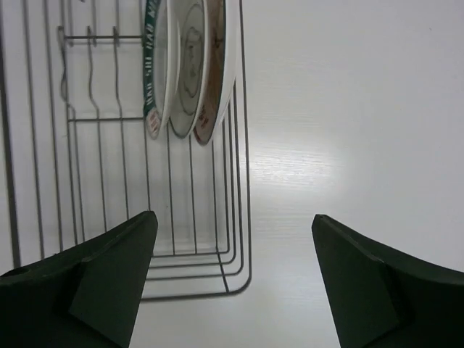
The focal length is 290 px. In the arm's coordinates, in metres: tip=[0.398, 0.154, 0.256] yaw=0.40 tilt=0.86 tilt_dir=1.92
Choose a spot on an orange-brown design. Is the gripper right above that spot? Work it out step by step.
Orange-brown design: at (216, 64)
Spot straight below the gripper: (222, 192)
Error right in the image ≈ -0.008 m
Error up in the image ≈ 0.115 m
Image right, in the arm's axes = (cos(yaw), sin(yaw)) = (cos(0.40), sin(0.40)) = (0.921, 0.389)
Image up, in the arm's axes = (-sin(yaw), cos(yaw)) = (-0.389, 0.921)
Move = error right × image right + error up × image up = -0.008 × (0.921, 0.389) + 0.115 × (-0.389, 0.921) = (-0.052, 0.103) m
New position = tip + move = (0.398, 0.154) + (-0.052, 0.103) = (0.346, 0.257) m
Length of the move = √((-0.052)² + 0.103²) = 0.115 m
Lined up (within 0.02 m)? 0.115 ≥ 0.02, so no
